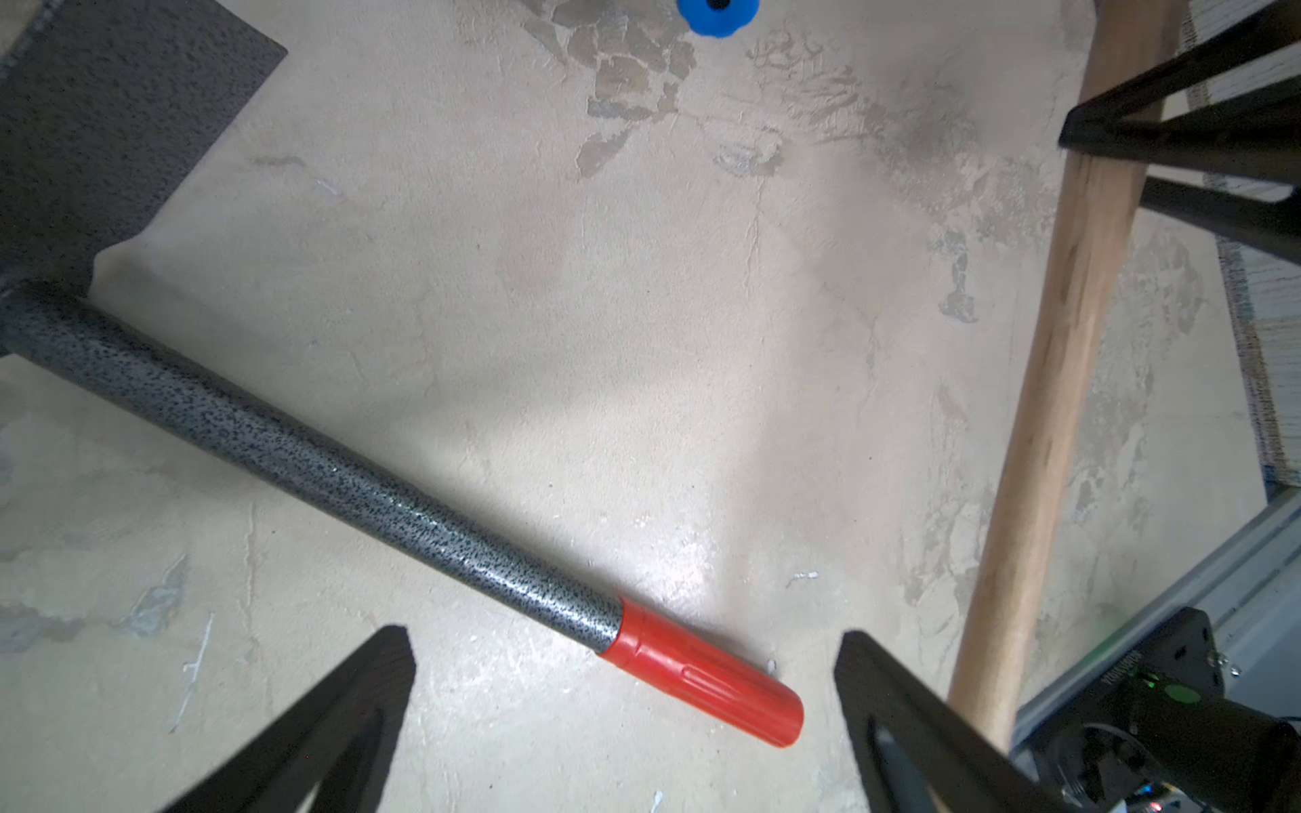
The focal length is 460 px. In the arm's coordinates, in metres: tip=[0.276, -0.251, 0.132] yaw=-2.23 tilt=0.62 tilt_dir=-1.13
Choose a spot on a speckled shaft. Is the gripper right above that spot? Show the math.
Speckled shaft: pixel (286, 464)
Where the gripper would land: (551, 536)
Gap right in the image ≈ -0.093 m
Gap up in the image ≈ 0.033 m
Image right, in the arm's axes = (cos(yaw), sin(yaw)) = (cos(-2.23), sin(-2.23)) = (-0.612, -0.790)
Image up, in the arm's axes = (-sin(yaw), cos(yaw)) = (0.790, -0.612)
Move = gap right × image right + gap up × image up = -0.093 × (-0.612, -0.790) + 0.033 × (0.790, -0.612) = (0.083, 0.053) m
Target = tip + move = (0.276, -0.251) + (0.083, 0.053) = (0.359, -0.198) m
Length of the move = √(0.083² + 0.053²) = 0.098 m
Lined up (within 0.02 m)? 0.098 ≥ 0.02, so no
